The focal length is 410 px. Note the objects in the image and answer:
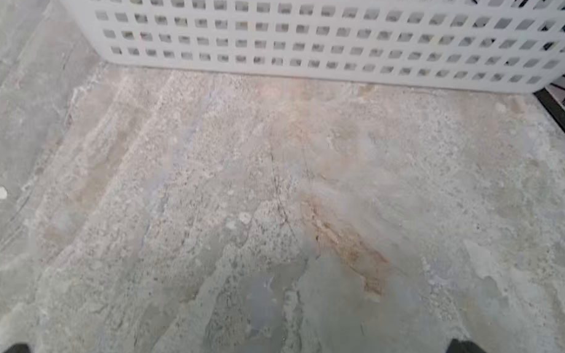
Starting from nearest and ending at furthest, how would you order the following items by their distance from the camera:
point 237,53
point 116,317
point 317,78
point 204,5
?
point 116,317, point 204,5, point 237,53, point 317,78

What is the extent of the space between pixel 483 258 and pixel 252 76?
150 mm

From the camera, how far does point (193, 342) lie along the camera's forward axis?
0.169 metres

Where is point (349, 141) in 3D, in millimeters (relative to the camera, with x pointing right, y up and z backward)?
(36, 19, -235)

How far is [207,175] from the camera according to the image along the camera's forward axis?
211mm

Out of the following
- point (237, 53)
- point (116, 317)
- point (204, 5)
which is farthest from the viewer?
point (237, 53)

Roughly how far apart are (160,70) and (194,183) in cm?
8.2

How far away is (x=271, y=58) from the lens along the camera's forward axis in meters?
0.233

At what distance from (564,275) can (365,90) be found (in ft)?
0.419

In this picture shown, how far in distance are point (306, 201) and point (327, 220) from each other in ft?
0.043

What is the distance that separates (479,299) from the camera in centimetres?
19.7

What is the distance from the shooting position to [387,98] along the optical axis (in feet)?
0.843

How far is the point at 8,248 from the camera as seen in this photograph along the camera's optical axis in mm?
177

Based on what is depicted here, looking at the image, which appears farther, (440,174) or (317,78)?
(317,78)

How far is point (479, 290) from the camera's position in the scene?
0.199 m

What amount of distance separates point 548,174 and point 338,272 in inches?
5.28

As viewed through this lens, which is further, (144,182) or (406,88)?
(406,88)

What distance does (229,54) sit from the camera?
0.231m

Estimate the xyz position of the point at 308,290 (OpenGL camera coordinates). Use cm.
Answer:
(1.0, -4.5, -18.7)

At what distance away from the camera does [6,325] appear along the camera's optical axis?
161 millimetres

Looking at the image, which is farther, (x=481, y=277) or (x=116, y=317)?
(x=481, y=277)

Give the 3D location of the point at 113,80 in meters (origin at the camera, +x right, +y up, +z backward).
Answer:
(-0.103, 0.055, -0.237)

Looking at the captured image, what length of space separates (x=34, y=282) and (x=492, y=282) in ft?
0.657
